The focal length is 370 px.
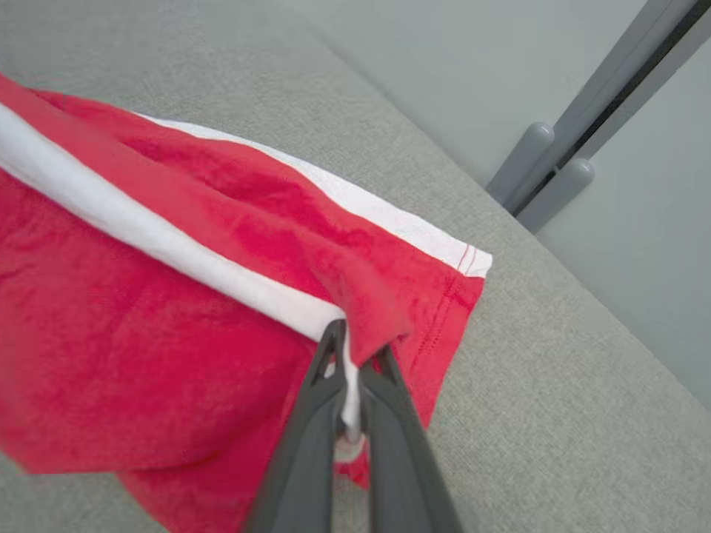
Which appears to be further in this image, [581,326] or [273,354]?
[581,326]

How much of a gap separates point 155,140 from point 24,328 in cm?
11.3

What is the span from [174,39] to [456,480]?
354mm

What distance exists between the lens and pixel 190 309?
0.17 m

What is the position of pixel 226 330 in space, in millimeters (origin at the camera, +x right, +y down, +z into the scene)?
(-60, 30, 168)

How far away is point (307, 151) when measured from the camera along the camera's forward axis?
25.4cm

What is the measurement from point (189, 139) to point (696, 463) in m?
0.37

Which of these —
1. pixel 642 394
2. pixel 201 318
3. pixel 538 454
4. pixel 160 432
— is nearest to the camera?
pixel 160 432

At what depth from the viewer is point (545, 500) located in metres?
0.18

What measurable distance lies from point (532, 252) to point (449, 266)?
8.5 cm

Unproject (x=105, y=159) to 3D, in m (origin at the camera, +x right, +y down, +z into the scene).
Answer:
(-0.121, -0.052, 0.171)

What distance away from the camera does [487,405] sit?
0.654 ft

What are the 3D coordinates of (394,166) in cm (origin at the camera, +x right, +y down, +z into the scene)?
(2.8, -7.4, 27.4)

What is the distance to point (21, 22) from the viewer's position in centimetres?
24.6

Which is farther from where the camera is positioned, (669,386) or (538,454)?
(669,386)

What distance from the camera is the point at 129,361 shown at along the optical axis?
0.513ft

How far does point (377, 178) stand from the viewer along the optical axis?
0.26 metres

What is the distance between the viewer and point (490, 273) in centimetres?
24.7

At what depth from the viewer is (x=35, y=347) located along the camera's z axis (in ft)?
0.49

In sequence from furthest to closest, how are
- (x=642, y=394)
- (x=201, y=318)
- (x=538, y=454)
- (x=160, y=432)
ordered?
(x=642, y=394) > (x=538, y=454) > (x=201, y=318) > (x=160, y=432)

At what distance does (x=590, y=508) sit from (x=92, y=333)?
0.26 meters

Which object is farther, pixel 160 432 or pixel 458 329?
pixel 458 329
